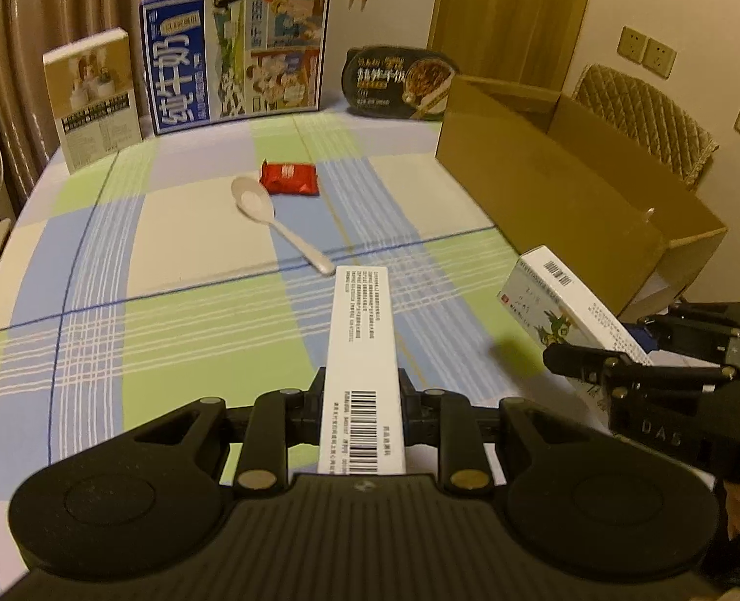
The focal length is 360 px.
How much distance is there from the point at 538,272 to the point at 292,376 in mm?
173

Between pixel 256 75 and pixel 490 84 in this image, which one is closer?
pixel 490 84

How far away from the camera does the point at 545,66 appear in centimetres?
74.5

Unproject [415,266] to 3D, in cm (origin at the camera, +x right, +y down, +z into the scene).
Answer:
(4.1, -3.1, 33.2)

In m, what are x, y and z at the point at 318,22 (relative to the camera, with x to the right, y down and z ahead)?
(-0.075, -0.404, 0.414)

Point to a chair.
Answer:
(649, 114)

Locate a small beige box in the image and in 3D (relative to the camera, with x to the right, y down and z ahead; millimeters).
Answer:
(96,95), at (-370, -274, 327)

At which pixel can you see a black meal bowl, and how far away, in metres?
(396, 83), 0.509 metres

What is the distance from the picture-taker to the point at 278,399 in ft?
0.318

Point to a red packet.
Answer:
[289, 178]

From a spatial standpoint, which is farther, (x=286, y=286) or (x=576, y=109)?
(x=576, y=109)

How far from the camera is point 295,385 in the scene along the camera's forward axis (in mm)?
242

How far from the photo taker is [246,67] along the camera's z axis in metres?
0.429

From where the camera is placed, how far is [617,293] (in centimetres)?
24.6

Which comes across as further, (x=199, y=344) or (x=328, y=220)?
(x=328, y=220)

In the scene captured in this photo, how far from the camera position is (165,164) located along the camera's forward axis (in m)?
0.400

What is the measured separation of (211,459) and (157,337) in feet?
0.702

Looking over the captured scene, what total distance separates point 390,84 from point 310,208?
0.301 m

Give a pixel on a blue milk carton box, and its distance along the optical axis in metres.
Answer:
[235, 56], 0.408 metres

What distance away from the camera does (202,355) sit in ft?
0.805

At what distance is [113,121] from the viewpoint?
375 mm

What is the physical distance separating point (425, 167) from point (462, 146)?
6.5 centimetres

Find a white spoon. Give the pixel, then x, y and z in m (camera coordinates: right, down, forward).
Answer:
(269, 216), at (-0.101, -0.083, 0.349)
